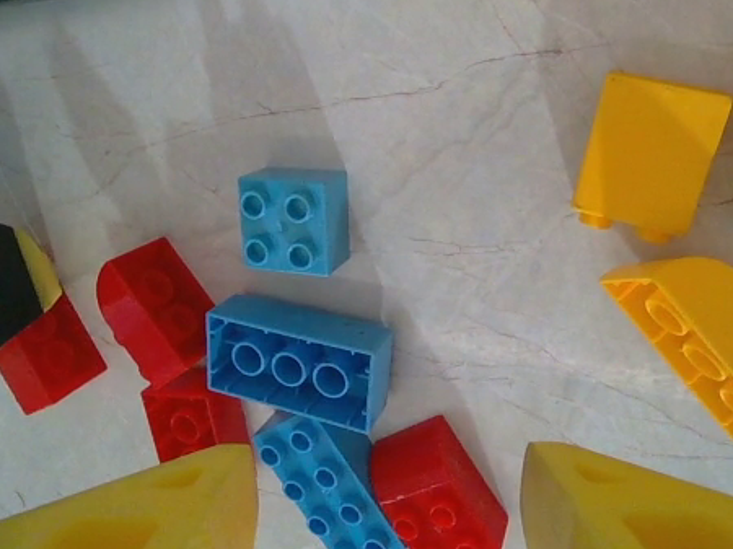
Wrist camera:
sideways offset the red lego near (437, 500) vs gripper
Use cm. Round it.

right 2

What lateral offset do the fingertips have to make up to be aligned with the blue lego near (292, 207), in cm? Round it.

left 3

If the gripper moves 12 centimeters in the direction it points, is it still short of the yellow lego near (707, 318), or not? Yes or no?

No

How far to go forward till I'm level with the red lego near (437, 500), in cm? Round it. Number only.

9

